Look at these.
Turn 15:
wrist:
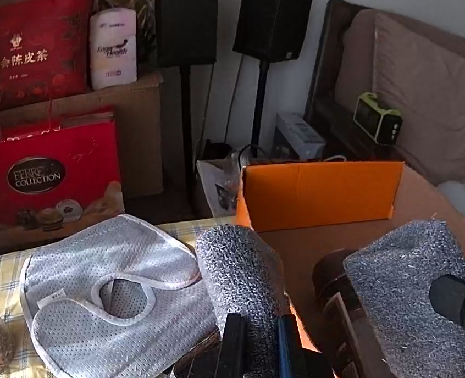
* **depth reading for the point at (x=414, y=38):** 84.9 cm
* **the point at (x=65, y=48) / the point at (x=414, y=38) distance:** 91.5 cm
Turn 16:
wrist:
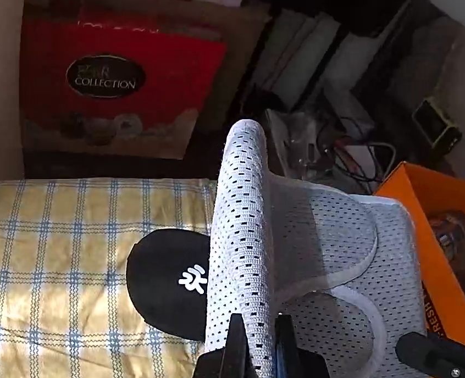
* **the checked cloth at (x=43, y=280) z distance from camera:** 21.4 cm
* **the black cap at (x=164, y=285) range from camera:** 23.4 cm
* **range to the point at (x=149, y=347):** 20.9 cm
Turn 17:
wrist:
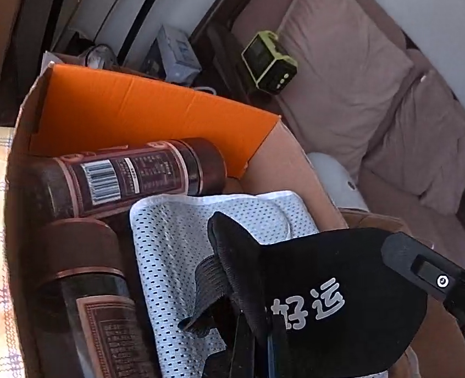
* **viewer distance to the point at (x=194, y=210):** 26.4 cm
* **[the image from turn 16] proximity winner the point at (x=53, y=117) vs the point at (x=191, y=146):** the point at (x=53, y=117)
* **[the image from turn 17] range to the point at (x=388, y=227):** 47.0 cm
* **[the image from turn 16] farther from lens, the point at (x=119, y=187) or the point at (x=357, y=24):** the point at (x=357, y=24)
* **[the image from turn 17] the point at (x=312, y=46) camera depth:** 78.5 cm
